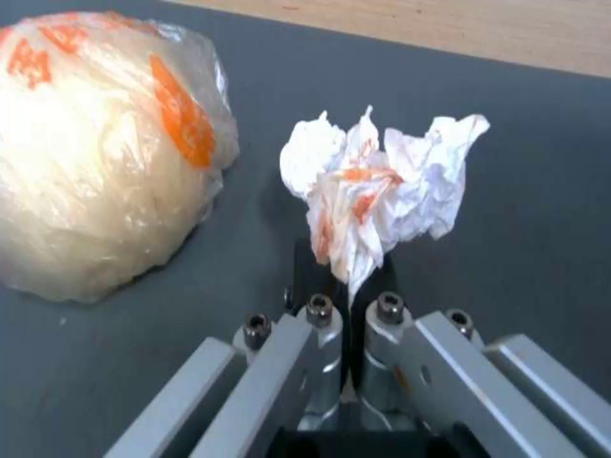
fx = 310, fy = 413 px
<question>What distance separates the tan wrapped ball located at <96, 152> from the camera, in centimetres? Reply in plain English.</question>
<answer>Roughly 9.3 cm.</answer>
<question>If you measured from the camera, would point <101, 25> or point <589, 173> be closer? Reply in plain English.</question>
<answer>That's point <101, 25>.</answer>
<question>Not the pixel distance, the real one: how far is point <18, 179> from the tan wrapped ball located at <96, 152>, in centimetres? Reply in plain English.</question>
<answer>Around 2.1 cm, point to point.</answer>
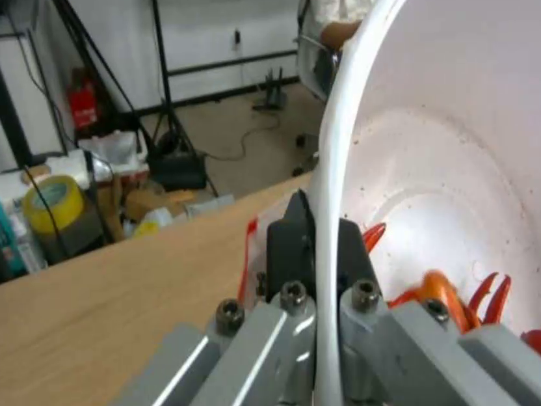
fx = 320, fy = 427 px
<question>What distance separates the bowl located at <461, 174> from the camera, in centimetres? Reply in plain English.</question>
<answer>Roughly 20.5 cm.</answer>
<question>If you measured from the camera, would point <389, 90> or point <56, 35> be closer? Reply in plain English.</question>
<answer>That's point <389, 90>.</answer>
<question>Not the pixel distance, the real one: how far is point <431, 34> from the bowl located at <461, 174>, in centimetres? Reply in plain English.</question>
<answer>Around 7.5 cm, point to point.</answer>
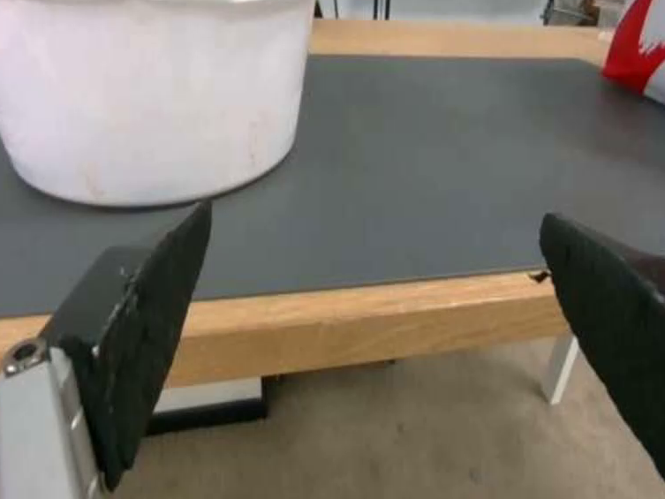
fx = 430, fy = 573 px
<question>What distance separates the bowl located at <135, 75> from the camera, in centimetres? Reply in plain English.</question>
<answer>Roughly 21.5 cm.</answer>
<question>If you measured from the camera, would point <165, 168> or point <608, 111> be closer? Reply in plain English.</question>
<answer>That's point <165, 168>.</answer>
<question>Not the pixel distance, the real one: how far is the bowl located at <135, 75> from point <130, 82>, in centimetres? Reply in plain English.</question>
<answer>Around 0.4 cm, point to point.</answer>
